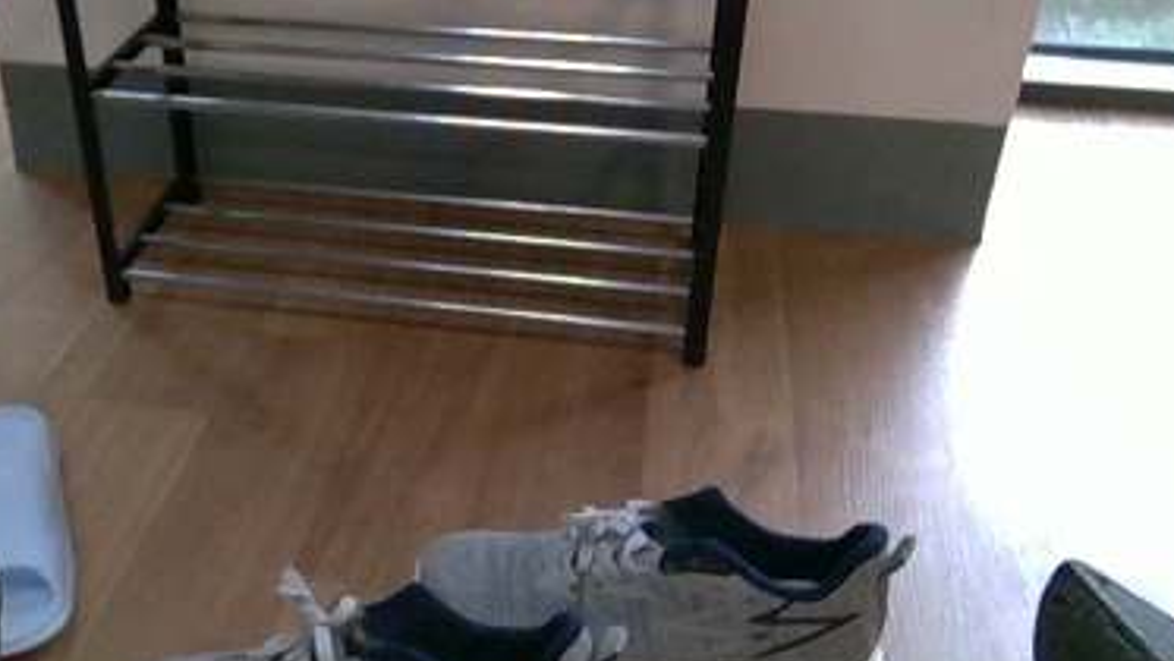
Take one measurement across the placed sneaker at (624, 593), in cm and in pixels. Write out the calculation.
True size ≈ 26.1 cm
Endpoints: (421, 564), (882, 631)
Size in pixels = sqrt((882 - 421)^2 + (631 - 564)^2) = 466 px
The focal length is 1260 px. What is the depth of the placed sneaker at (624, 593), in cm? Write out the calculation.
Distance from the camera = focal length * true size / size in pixels = 1260 * 26.1 / 466 = 70.6 cm
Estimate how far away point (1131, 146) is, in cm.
135.2
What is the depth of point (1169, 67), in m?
1.460
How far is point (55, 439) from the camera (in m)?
0.903
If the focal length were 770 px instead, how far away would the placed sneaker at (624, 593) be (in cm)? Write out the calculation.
Distance from the camera = focal length * true size / size in pixels = 770 * 26.1 / 466 = 43.1 cm
